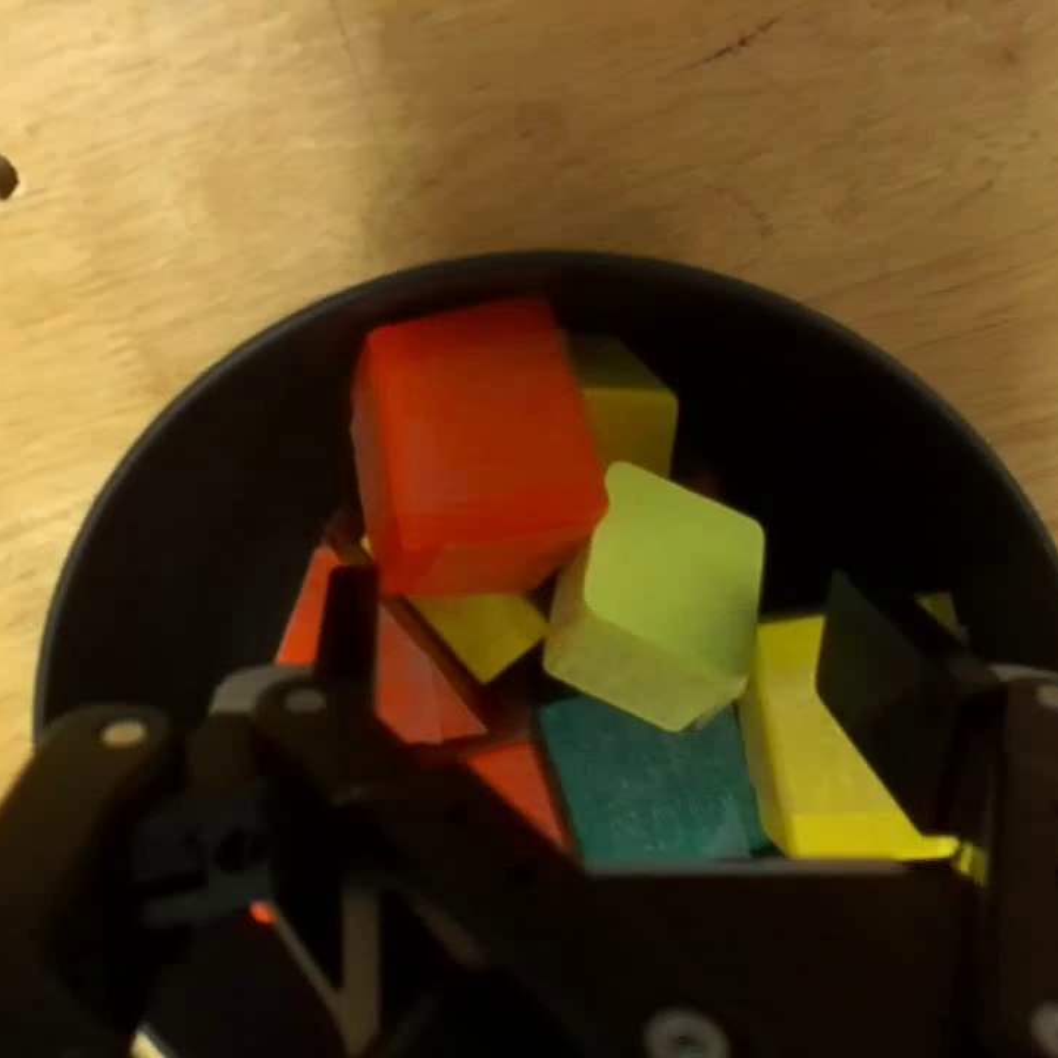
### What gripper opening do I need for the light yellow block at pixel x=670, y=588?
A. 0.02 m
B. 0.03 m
B

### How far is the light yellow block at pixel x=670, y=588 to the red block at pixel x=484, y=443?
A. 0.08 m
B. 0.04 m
B

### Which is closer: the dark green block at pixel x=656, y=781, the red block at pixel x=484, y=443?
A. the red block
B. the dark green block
A

